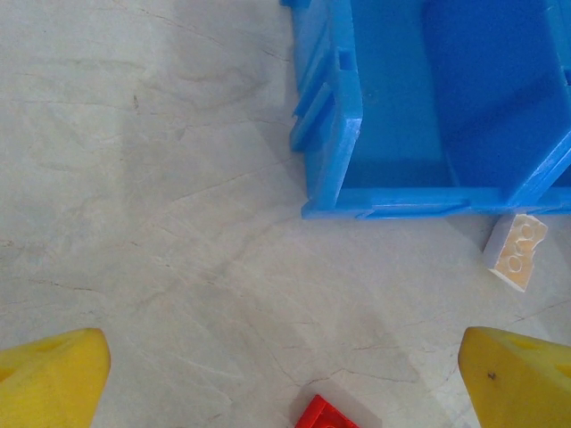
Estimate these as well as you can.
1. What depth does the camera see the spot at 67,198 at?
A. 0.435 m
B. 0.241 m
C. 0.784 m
B. 0.241 m
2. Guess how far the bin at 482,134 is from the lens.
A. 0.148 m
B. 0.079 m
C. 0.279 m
C. 0.279 m
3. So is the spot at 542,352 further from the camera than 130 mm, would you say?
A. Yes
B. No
B. No
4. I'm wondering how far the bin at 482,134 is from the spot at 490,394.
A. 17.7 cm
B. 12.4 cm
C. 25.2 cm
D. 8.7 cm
C. 25.2 cm
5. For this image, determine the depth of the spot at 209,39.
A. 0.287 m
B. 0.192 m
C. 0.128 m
A. 0.287 m
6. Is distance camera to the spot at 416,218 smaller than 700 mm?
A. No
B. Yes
B. Yes
